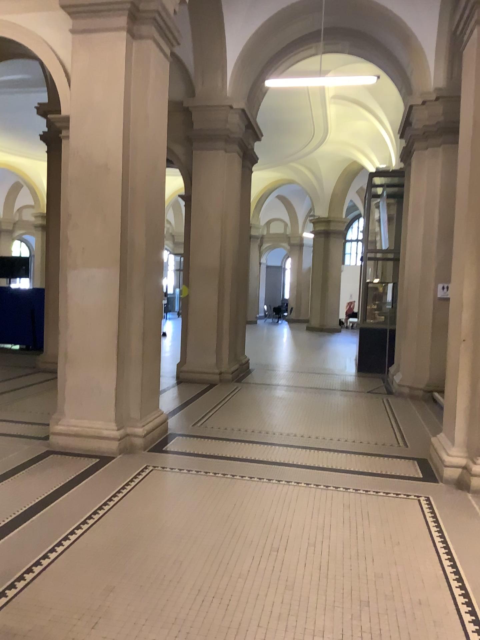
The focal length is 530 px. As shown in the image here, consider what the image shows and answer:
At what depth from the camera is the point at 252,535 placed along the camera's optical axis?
3.42 meters

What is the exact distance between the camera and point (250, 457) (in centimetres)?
489

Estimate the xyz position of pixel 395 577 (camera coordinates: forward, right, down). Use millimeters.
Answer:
(2986, 875, 1485)

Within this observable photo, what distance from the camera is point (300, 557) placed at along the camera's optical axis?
124 inches

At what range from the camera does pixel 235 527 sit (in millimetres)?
3523

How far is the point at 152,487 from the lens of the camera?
4152mm

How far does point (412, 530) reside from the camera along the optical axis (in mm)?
3600

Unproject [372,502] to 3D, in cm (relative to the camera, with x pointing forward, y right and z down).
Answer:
(405, 102, 144)

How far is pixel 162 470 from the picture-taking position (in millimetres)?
4535

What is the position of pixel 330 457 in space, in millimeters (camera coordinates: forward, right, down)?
(4941, 845, 1342)

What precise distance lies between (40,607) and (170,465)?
211 cm

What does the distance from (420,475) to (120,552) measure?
9.11 feet

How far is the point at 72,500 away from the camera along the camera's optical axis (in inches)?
151

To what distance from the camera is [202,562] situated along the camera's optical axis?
3.06 meters
